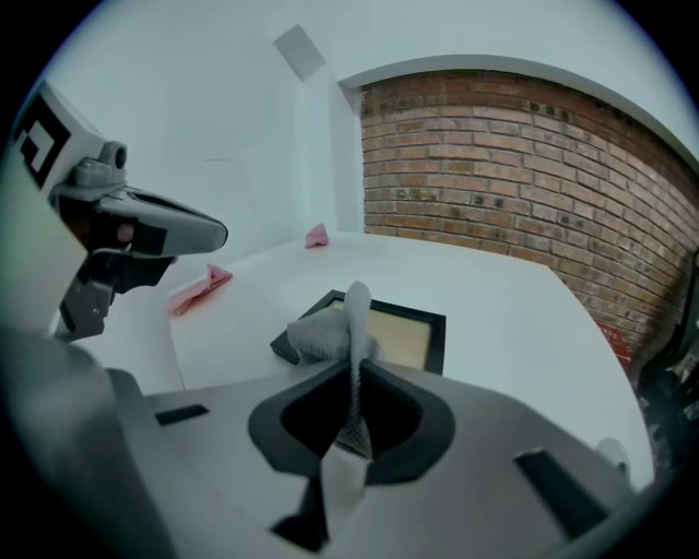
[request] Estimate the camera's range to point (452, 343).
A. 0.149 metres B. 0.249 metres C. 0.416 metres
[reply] A. 0.149 metres
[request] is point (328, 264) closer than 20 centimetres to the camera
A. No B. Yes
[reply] A. No
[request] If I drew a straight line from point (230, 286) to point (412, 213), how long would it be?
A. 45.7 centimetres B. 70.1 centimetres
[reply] B. 70.1 centimetres
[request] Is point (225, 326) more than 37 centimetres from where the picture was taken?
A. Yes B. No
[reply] B. No
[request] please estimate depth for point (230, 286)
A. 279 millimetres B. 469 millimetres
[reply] A. 279 millimetres
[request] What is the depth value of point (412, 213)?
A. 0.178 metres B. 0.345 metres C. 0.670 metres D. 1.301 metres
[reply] C. 0.670 metres
